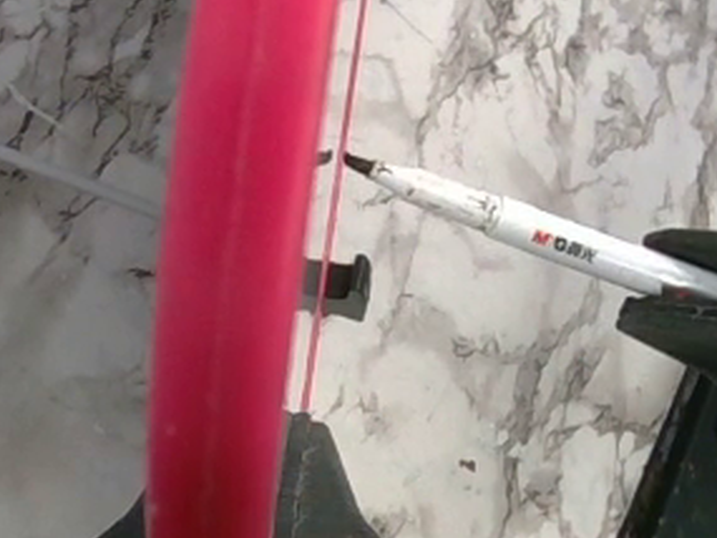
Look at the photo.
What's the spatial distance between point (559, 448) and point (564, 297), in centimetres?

roughly 7.1 cm

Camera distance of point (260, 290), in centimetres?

6.5 cm.

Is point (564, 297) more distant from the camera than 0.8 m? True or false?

False.

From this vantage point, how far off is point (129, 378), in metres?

Looks like 0.332 m.

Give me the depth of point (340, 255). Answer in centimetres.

About 40.9 cm.

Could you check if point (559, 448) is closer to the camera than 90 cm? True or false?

True.

